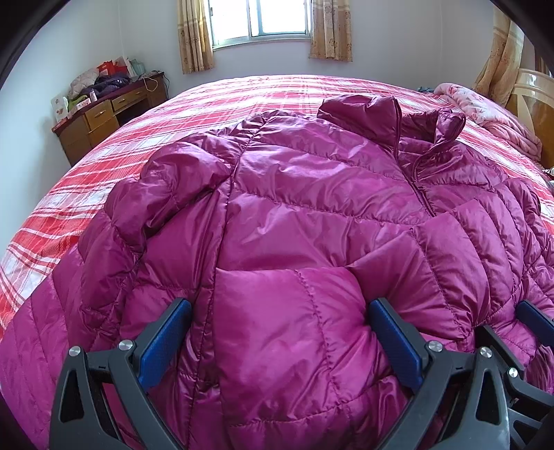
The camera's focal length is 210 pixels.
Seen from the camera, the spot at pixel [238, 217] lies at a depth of 4 inches.
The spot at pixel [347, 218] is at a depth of 5 inches.
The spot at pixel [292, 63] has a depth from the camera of 57 inches.
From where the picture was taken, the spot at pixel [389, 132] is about 8 inches away.
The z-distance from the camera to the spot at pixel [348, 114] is 8 inches.
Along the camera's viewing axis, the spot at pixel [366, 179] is 6 inches out.
